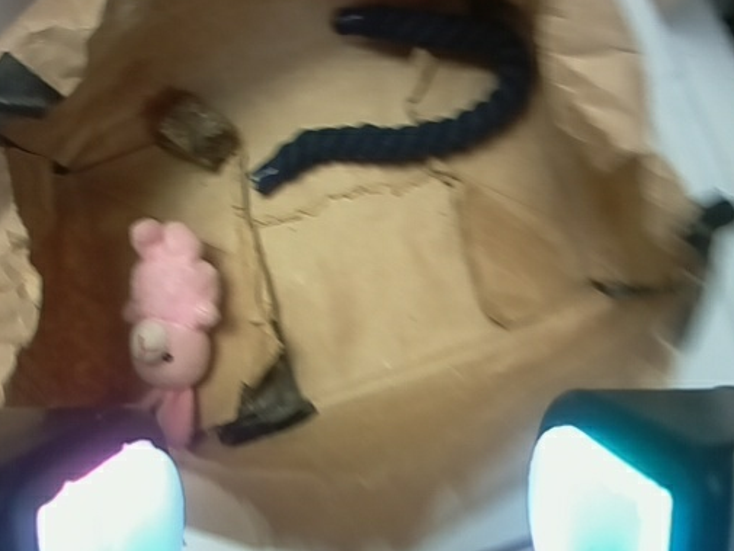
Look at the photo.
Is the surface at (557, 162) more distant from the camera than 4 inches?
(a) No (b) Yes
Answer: (b) Yes
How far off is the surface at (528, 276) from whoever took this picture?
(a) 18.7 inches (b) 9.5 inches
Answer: (b) 9.5 inches
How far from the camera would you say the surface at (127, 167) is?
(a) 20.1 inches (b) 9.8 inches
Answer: (b) 9.8 inches
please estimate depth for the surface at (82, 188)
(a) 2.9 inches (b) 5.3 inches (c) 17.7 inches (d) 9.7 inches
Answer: (d) 9.7 inches
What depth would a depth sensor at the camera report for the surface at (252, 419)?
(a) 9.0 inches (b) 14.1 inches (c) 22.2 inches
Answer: (a) 9.0 inches
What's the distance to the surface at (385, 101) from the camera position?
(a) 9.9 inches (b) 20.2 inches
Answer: (a) 9.9 inches
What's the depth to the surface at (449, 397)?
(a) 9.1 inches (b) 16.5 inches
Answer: (a) 9.1 inches
